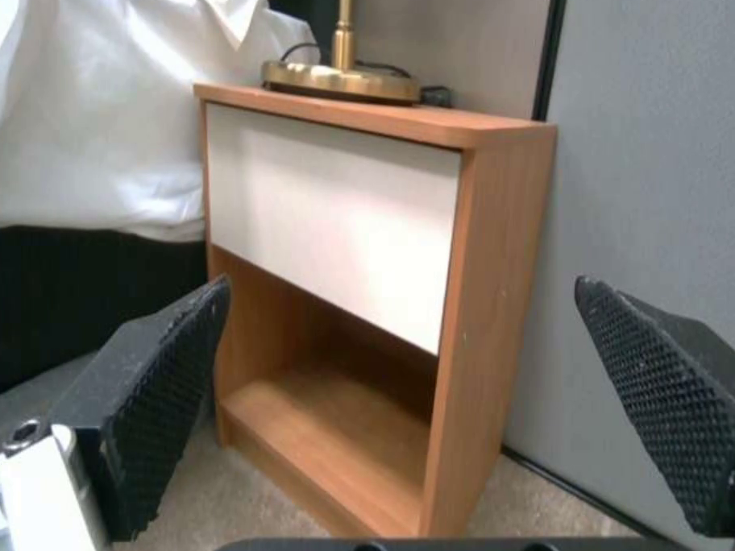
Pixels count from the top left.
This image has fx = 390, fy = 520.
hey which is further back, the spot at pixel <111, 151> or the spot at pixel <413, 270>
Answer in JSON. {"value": "spot at pixel <111, 151>"}
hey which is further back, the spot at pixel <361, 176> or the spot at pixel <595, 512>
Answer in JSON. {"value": "spot at pixel <595, 512>"}
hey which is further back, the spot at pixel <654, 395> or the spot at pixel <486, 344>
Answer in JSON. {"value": "spot at pixel <486, 344>"}
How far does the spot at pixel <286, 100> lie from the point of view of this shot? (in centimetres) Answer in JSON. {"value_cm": 39.1}
